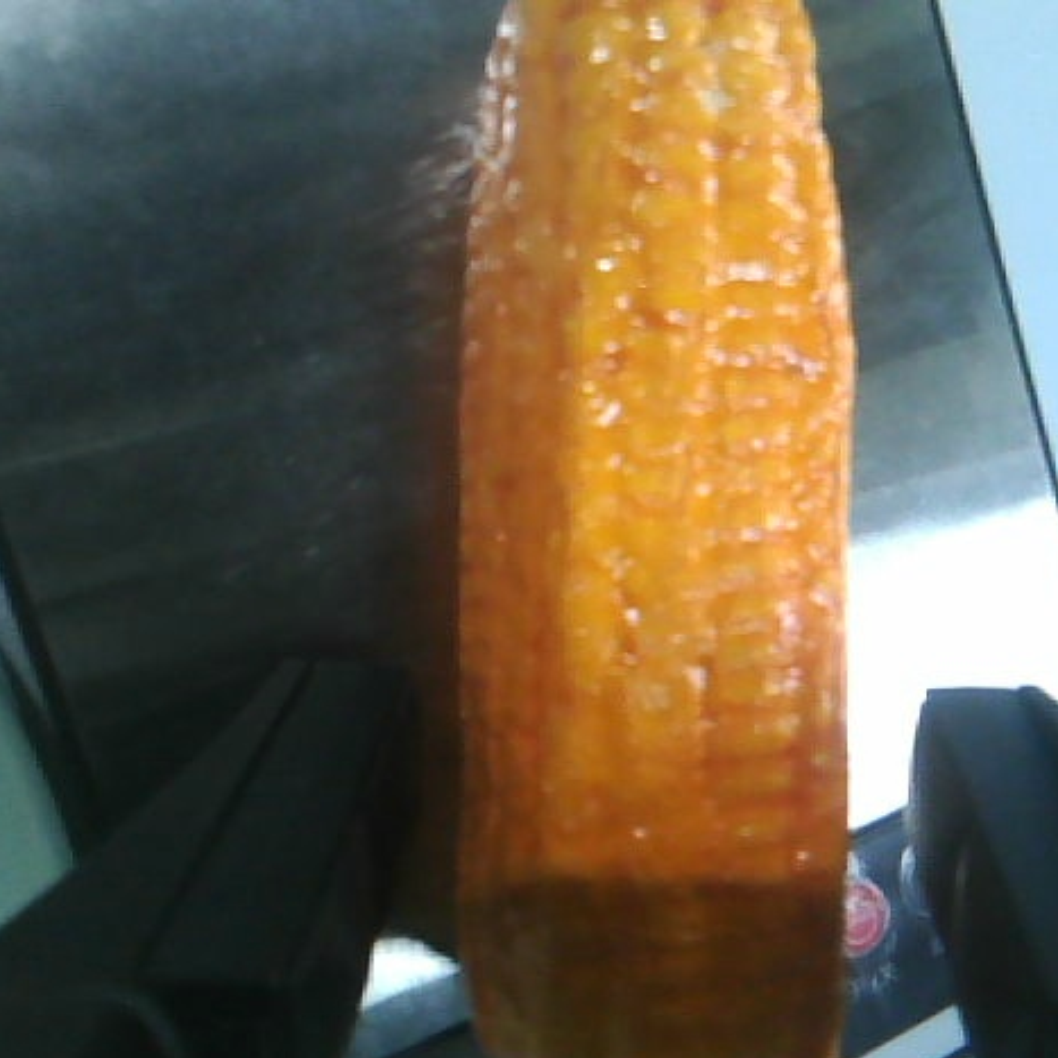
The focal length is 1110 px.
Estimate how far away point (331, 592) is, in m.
0.129
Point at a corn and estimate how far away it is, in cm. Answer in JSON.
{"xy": [660, 363], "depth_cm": 10.1}
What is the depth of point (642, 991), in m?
0.099
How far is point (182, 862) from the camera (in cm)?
7.9
